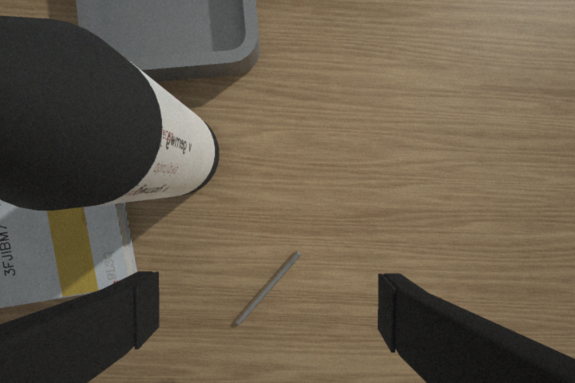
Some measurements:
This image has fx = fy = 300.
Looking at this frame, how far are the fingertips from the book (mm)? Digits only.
179
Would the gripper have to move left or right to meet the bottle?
left
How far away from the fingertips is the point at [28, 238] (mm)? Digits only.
181
